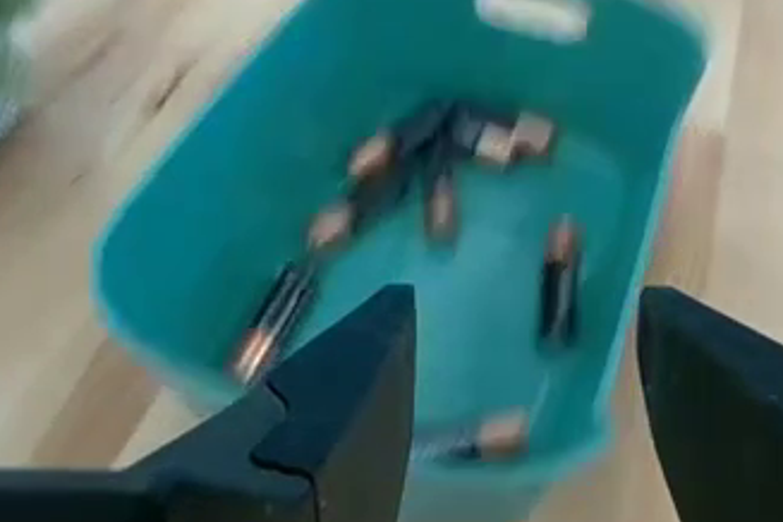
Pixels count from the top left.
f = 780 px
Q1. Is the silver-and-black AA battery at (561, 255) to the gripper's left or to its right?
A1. Right.

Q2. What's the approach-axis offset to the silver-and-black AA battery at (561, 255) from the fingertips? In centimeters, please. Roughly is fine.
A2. 17 cm.

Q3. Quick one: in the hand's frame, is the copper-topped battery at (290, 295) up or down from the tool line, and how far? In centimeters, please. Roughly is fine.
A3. Down 7 cm.

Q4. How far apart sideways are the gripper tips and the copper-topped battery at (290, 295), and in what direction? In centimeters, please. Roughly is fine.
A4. Left 7 cm.

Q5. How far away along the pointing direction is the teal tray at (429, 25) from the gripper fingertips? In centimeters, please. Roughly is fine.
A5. 24 cm.

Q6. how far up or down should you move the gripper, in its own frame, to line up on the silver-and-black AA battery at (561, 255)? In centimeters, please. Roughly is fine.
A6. Down 7 cm.

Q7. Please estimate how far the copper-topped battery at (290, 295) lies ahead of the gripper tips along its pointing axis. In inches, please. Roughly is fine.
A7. 6 in.

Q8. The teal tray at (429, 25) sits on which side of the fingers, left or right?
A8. Left.

